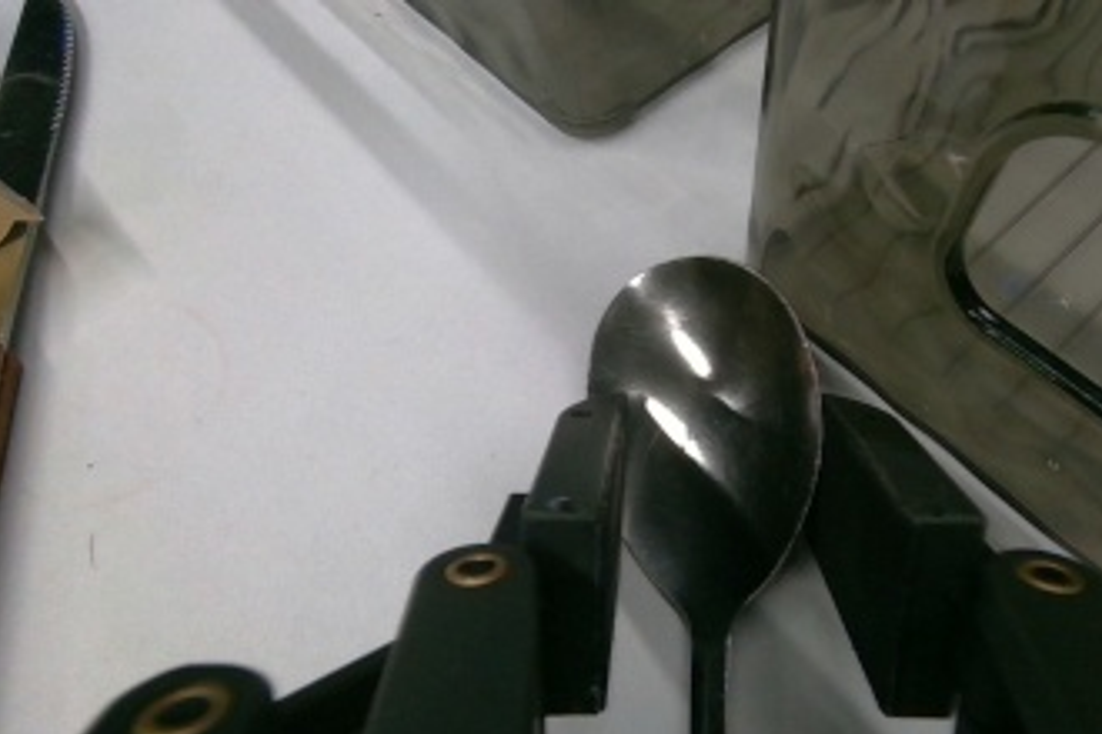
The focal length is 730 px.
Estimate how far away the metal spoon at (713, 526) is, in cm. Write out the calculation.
Real span: about 2.2 cm
Edge pixels: (630, 546), (805, 504)
Span in pixels = sqrt((805 - 630)^2 + (546 - 504)^2) = 180 px
Depth = focal length * real span / span in pixels = 730 * 2.2 / 180 = 8.9 cm
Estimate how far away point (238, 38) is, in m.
0.163
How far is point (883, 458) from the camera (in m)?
0.076
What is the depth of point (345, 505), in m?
0.114
